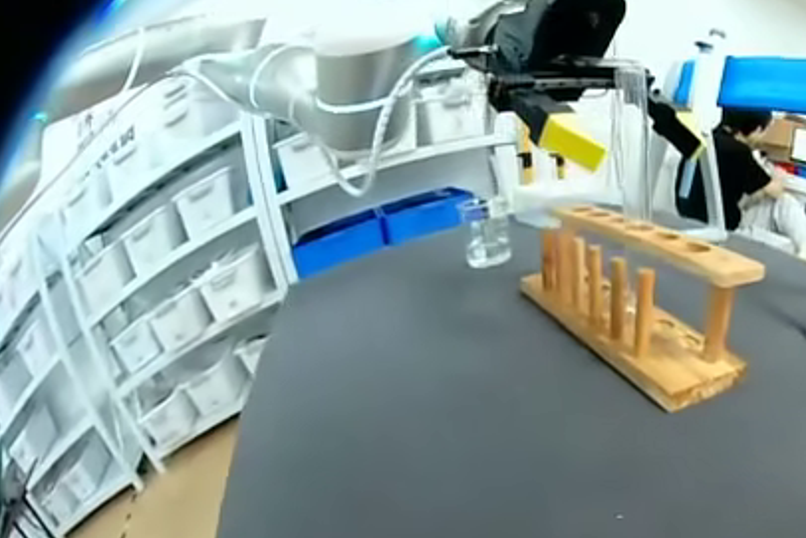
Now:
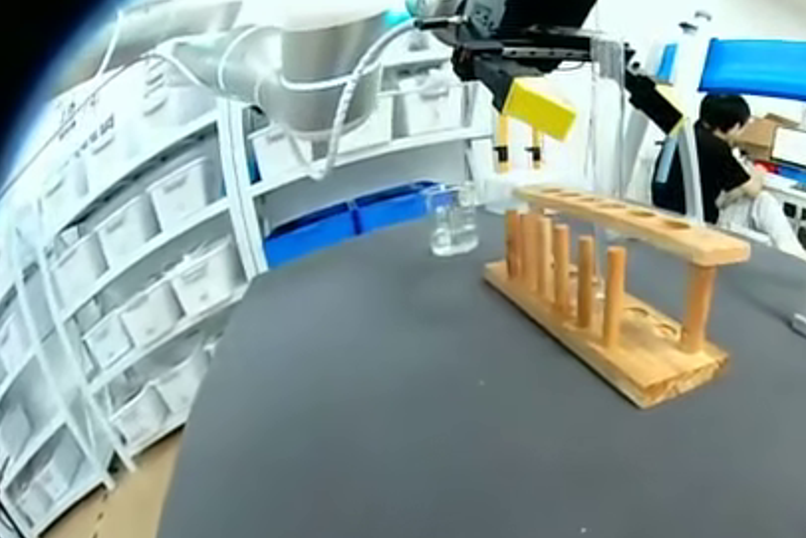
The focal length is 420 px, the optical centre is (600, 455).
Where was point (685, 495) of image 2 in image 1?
[707, 491]
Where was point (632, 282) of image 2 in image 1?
[660, 298]
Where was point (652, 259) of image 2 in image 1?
[677, 278]
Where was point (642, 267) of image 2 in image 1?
[668, 284]
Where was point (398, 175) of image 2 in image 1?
[423, 182]
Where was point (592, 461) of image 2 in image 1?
[625, 461]
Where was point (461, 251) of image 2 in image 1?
[495, 262]
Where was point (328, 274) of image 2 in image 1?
[364, 285]
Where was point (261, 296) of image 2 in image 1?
[298, 305]
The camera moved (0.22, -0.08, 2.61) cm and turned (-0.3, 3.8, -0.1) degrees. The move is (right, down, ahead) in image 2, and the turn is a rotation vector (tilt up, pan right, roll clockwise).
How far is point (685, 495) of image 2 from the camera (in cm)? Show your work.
Same point in image 1: (707, 491)
Lens distortion: small
Corrected for the turn = (707, 491) rotated by (0.3, -3.8, 0.1) degrees = (678, 488)
Parallax in x = 678 - 685 = -7 px, too small to triangulate
Depth ≈ 18.1 cm
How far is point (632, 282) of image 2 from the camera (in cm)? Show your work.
Same point in image 1: (660, 298)
Lens distortion: too large to triangulate
Depth ≈ 35.6 cm
